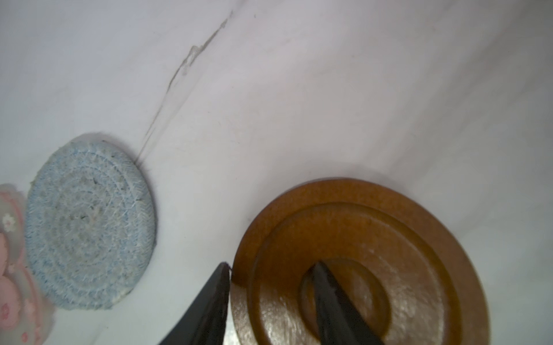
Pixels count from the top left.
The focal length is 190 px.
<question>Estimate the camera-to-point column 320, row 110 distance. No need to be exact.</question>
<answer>Roughly 0.10 m</answer>
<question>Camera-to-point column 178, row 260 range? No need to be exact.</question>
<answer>Roughly 0.12 m</answer>
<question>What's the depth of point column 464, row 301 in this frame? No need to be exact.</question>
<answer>Roughly 0.08 m</answer>
